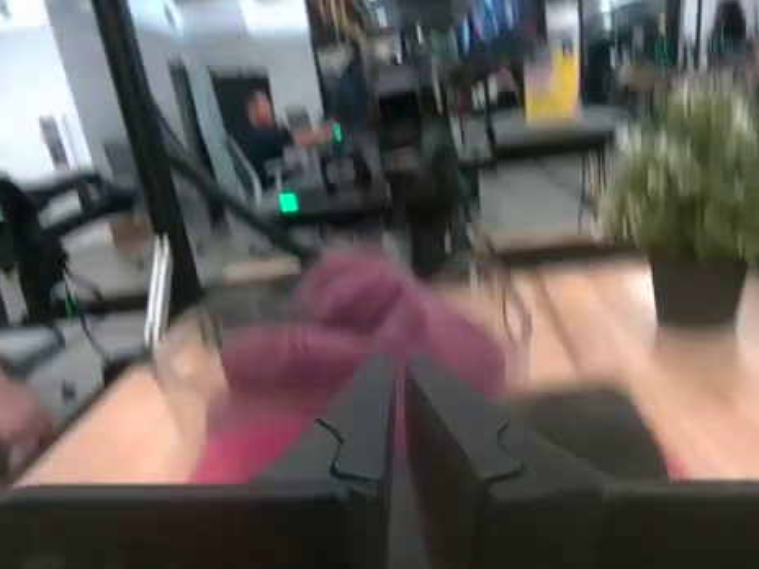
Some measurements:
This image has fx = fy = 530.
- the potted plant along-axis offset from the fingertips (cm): 30.7
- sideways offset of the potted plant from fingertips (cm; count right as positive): 27.6
